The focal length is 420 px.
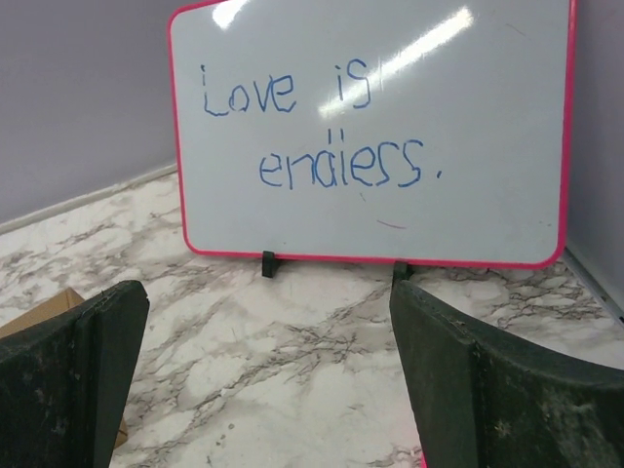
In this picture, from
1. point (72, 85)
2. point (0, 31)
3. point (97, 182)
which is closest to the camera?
point (0, 31)

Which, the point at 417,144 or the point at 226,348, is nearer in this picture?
the point at 417,144

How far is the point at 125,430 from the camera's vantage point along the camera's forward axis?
42.1cm

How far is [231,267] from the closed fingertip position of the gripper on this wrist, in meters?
0.399

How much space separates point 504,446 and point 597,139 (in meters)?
0.405

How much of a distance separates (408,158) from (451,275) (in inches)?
5.38

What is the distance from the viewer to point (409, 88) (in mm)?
417

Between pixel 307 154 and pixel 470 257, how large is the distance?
19.8 cm

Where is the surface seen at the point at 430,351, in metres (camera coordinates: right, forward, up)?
(0.030, 0.111, -0.030)

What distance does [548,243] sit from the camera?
15.64 inches

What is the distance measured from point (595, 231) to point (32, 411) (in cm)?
48.7

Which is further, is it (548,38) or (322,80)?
(322,80)

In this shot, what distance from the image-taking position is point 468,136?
40.7 centimetres

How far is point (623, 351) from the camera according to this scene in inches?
15.18

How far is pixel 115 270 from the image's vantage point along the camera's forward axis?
576 millimetres

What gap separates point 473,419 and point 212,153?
0.468 m

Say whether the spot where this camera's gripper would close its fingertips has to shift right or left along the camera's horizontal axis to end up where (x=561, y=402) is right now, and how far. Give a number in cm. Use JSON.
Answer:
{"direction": "right", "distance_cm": 5.0}

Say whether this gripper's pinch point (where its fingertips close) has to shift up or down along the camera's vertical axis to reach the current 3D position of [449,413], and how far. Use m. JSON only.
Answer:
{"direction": "down", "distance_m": 0.022}

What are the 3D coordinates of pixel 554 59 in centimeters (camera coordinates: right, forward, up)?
(20.5, 37.3, 14.8)

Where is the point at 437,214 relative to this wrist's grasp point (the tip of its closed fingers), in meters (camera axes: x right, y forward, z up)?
(0.139, 0.279, 0.039)

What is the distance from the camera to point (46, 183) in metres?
0.690

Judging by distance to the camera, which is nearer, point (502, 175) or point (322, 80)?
point (502, 175)

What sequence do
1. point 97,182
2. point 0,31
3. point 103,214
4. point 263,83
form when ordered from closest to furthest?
point 263,83
point 0,31
point 103,214
point 97,182

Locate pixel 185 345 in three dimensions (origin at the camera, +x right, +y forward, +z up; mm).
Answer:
(-146, 476, -128)

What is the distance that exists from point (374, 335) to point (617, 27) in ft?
1.073

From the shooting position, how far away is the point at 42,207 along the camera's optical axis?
2.352 feet

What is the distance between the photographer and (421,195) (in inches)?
16.91
